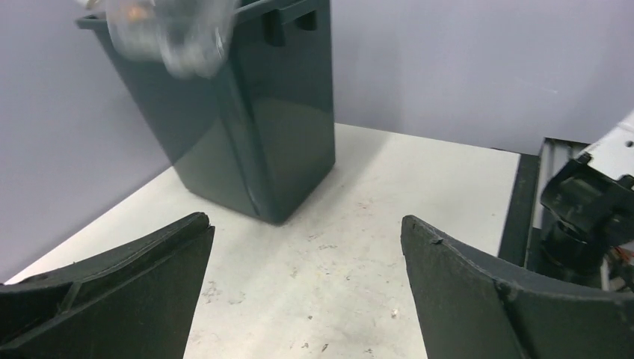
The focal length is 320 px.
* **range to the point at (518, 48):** 58.5 centimetres
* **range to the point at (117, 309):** 8.0 centimetres
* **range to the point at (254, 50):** 38.5 centimetres
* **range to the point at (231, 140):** 45.4 centimetres
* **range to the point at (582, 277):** 40.5 centimetres
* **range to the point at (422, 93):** 72.8 centimetres
